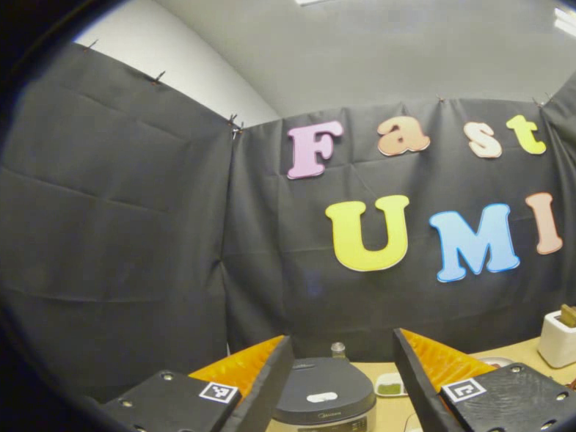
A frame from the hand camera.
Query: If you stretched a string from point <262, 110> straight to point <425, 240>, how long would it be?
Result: 2817 mm.
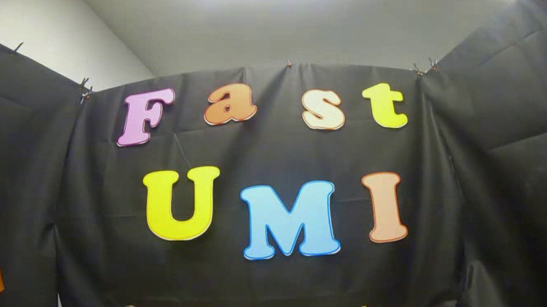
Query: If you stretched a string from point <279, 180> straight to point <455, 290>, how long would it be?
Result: 888 mm.
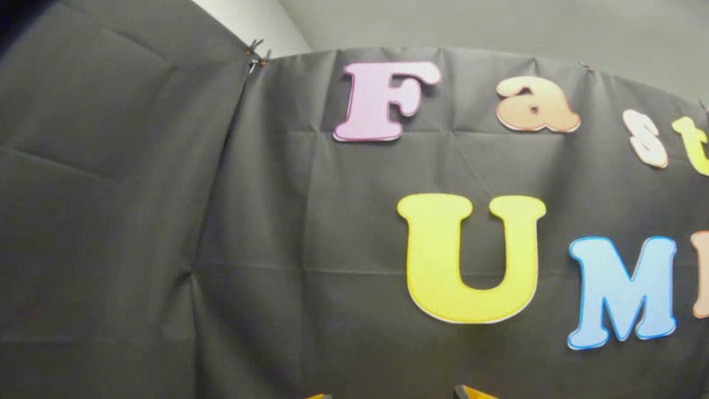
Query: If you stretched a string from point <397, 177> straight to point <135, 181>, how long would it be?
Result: 662 mm.
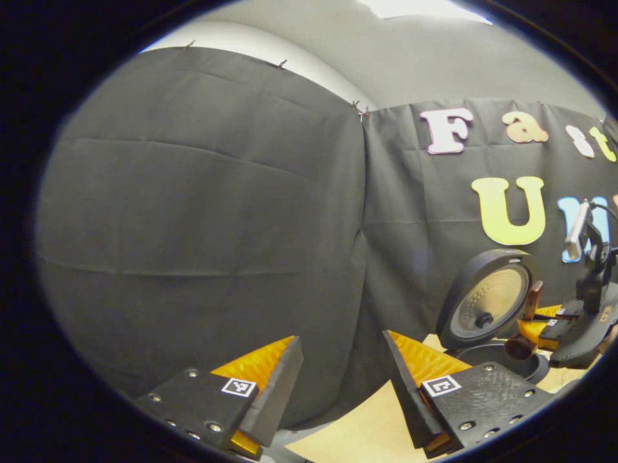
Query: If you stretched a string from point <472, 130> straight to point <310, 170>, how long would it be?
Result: 868 mm.
